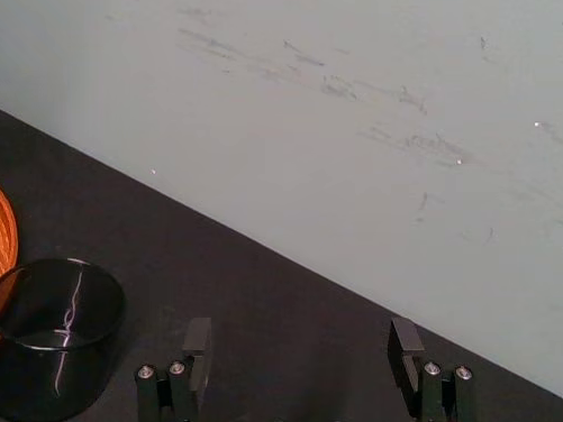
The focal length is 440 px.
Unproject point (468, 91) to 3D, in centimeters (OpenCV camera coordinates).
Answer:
(15.1, -9.7, 35.2)

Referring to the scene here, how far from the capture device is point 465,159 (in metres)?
0.373

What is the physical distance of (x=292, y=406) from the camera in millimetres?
295

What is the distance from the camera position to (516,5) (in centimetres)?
32.1

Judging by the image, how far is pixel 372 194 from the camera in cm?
40.6

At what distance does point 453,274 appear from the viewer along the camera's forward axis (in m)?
0.412

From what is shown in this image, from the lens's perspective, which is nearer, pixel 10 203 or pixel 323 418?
pixel 323 418

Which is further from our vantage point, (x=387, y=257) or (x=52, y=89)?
(x=52, y=89)

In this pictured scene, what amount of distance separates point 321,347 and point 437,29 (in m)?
0.267

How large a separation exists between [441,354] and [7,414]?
33.7 cm

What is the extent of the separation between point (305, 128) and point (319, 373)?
0.208 m

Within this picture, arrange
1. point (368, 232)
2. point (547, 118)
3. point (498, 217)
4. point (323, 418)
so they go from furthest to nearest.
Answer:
1. point (368, 232)
2. point (498, 217)
3. point (547, 118)
4. point (323, 418)

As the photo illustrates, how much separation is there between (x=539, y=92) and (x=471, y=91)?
50 mm

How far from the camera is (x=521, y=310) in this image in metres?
0.407

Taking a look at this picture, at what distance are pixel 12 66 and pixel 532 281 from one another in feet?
1.856

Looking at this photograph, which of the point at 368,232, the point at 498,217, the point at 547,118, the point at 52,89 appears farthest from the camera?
the point at 52,89

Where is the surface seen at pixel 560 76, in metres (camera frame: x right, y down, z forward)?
(0.213, -0.103, 0.330)

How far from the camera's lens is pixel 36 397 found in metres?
0.220

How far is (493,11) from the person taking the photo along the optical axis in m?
0.327

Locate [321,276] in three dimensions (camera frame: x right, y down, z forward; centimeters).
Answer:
(4.0, 6.4, 43.6)

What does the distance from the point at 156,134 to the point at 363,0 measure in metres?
0.235

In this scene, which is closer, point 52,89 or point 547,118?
point 547,118

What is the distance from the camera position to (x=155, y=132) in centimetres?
44.7
